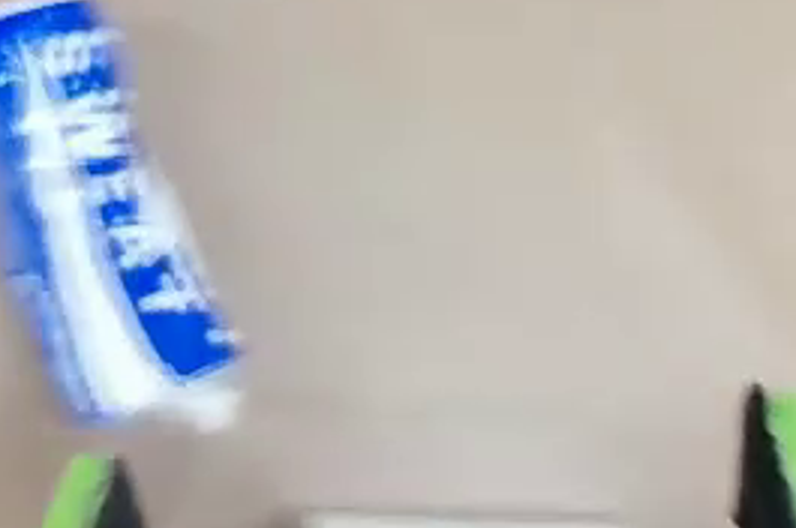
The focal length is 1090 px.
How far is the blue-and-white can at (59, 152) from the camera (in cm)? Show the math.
True size ≈ 12.8 cm
Edges: (2, 6), (161, 411)
Apparent size = √((161 − 2)² + (411 − 6)²) = 435 px
Depth = focal length × true size ÷ apparent size = 1090 × 12.8 ÷ 435 = 32.1 cm
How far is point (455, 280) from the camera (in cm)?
37.6
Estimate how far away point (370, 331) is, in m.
0.365
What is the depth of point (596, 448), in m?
0.375
